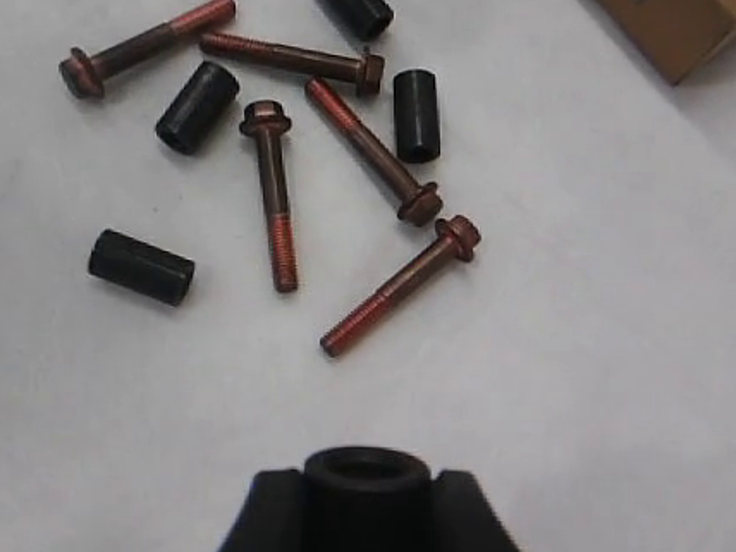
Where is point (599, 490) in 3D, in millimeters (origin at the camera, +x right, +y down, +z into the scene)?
(87, 81, 317)

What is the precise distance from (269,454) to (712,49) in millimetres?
237

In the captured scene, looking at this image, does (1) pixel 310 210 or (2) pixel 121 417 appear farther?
(1) pixel 310 210

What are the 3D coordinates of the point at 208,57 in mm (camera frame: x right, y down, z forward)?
(-65, -89, 341)

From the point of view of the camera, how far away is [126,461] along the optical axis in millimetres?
295

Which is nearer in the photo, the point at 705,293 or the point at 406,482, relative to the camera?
the point at 406,482

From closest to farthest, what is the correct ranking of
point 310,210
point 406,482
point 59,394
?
point 406,482 < point 59,394 < point 310,210

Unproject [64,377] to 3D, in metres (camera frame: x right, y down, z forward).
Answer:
(-0.108, 0.036, 0.299)

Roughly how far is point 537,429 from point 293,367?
3.77 inches

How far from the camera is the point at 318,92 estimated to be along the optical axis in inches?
13.18

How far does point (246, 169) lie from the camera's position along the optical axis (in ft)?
1.085

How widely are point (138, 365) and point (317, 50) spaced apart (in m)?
0.148

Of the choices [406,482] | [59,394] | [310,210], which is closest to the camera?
[406,482]

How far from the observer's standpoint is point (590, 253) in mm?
343

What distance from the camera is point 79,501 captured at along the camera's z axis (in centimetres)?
28.9

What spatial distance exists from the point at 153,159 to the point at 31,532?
0.465ft

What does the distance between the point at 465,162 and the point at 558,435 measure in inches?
4.54

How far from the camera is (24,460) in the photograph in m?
0.290

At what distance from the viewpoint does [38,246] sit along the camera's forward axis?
1.017 feet

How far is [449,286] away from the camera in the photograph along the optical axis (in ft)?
1.083

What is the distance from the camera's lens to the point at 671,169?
1.178ft

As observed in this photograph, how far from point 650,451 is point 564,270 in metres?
0.077
